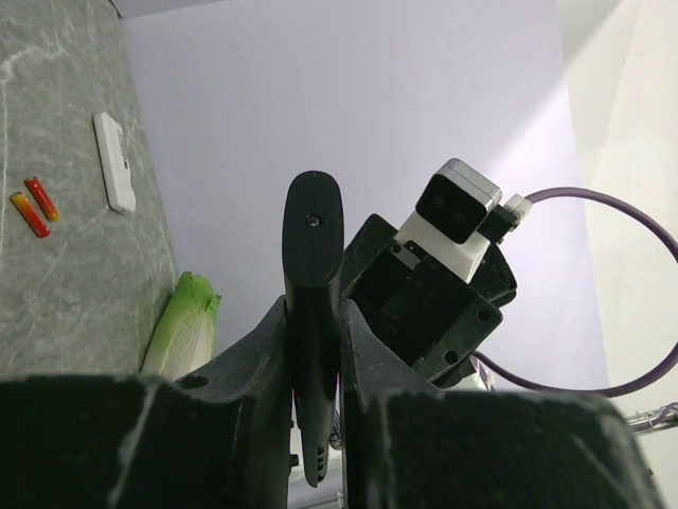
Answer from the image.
Now determine: pixel column 557, row 160 or the counter at pixel column 64, row 297, which is farther from the camera?

Pixel column 557, row 160

Looking at this photo, what's the depth of pixel column 197, row 187?

Approximately 79.9 cm

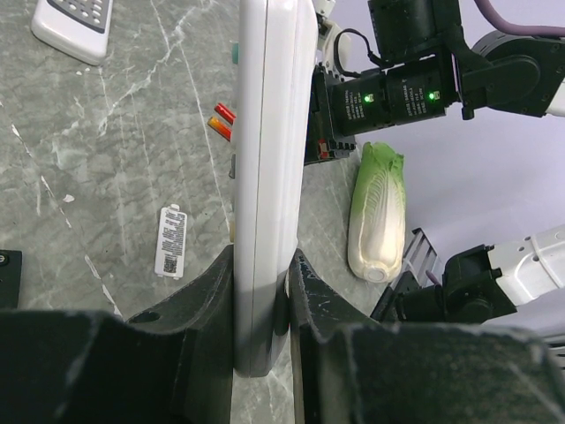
Now determine: the remote at pixel column 265, row 159 or pixel column 203, row 170, which is farther from the camera?

Pixel column 203, row 170

Looking at this photo, what's the depth of pixel column 87, row 246?

Approximately 23.3 cm

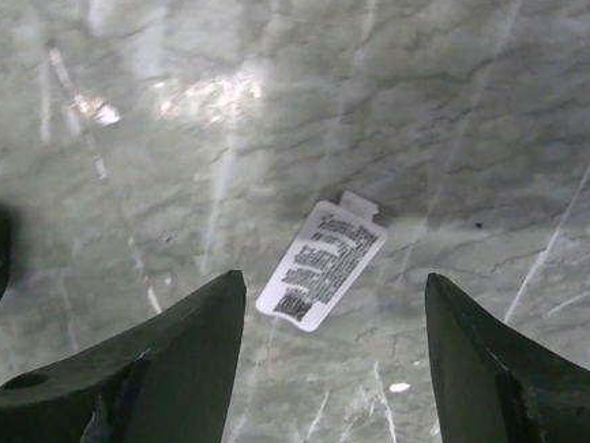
Looking at this photo, what's the depth of pixel column 76, row 187?

Approximately 17.7 cm

